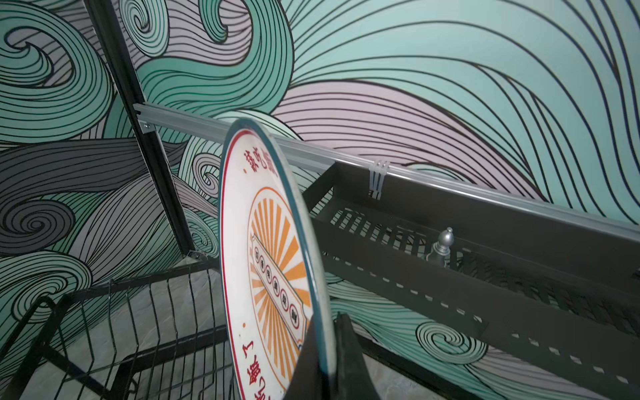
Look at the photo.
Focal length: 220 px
[request] How far off is the point at (x=254, y=23) from the point at (x=192, y=357), in inches?
[reply] 22.2 in
[request] How far off is the point at (x=271, y=112) from the point at (x=425, y=360), in inches?
[reply] 21.3 in
[request] How far off is the point at (x=589, y=157) from the point at (x=402, y=34), in inches?
[reply] 8.7 in
[request] Need the closer of the point at (x=271, y=112) and the point at (x=402, y=34) to the camera.
[reply] The point at (x=402, y=34)
[request] Is the point at (x=589, y=157) located more distant from the camera compared to the point at (x=481, y=323)?
[reply] Yes
[request] Estimate the camera's range to the point at (x=192, y=357). [inches]
[reply] 17.5 in
[request] Where along the depth axis is the point at (x=254, y=23), counting from the camera, in inches?
[reply] 12.4 in
[request] What's the camera's distance to the point at (x=425, y=360), in inches?
[reply] 18.3 in
